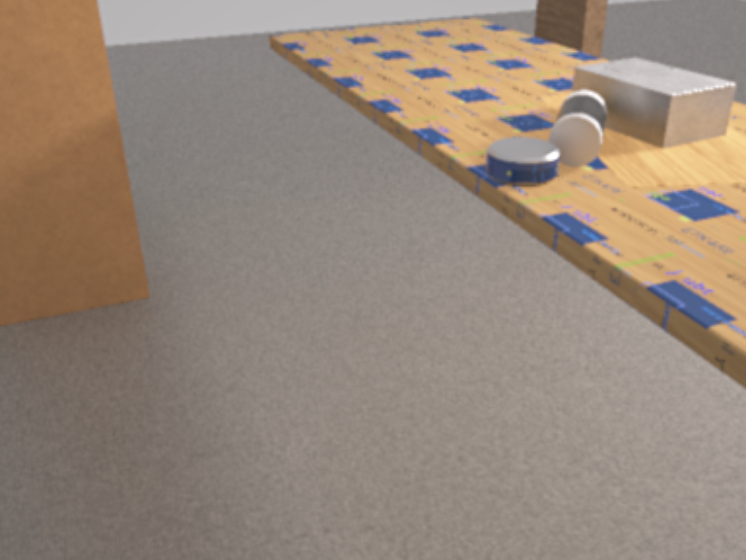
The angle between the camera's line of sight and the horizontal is 28°.
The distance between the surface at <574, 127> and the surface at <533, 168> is 0.09 m.
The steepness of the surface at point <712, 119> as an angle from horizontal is 90°.
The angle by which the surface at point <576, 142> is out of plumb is 0°.
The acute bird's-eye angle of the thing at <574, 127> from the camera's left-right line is 72°.
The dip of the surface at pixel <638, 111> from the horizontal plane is 90°.
